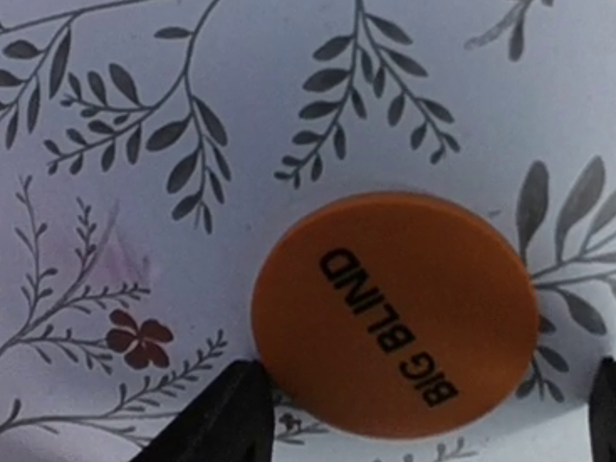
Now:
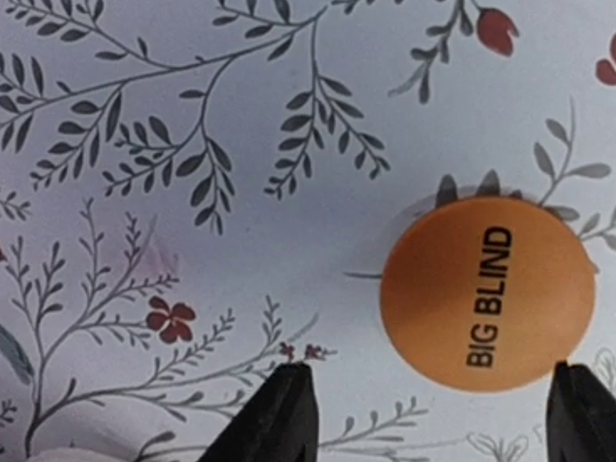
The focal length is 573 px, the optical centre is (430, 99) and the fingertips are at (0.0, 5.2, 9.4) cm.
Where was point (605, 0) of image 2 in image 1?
out of view
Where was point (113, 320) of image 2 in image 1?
[63, 335]
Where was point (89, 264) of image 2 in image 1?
[30, 263]
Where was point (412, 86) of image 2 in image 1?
[499, 35]
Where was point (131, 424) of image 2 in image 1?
[93, 456]
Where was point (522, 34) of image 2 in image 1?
out of view
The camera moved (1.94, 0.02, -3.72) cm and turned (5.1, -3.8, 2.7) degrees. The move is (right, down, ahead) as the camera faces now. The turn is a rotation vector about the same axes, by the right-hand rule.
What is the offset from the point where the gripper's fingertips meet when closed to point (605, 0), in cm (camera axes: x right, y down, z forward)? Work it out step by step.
Match in image 1: out of view, so can't triangulate
Depth by eye ≈ 11.8 cm
Right of the camera ≈ 3.8 cm
Down from the camera ≈ -2.1 cm
From the fingertips = (right, down, depth) − fingertips = (3.8, -2.1, 11.8) − (0.0, 5.2, 9.4) = (3.8, -7.3, 2.4) cm
Between the fingers? no
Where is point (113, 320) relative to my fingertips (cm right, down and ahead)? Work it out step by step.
Match in image 1: (63, 335)
Lens distortion: large, but it mostly cancels out here
Corrected for the turn = (63, 335) rotated by (-5.1, 3.8, -2.7) degrees = (113, 403)
Shift in y = 403 − 320 = 83 px
Pixels from centre = 403 − 99 = 304 px
Depth = (focal length × move down − pixels from centre × move ahead) / shift = (573 × 0.02 − 304 × (-3.72)) / 83 = (11.46 − (-1130.88)) / 83 = 1142.34 / 83 = 13.8 cm
Right of the camera ≈ -9.1 cm
Down from the camera ≈ 6.2 cm
From the fingertips = (right, down, depth) − fingertips = (-9.1, 6.2, 13.8) − (0.0, 5.2, 9.4) = (-9.1, 1.0, 4.4) cm
Between the fingers? no
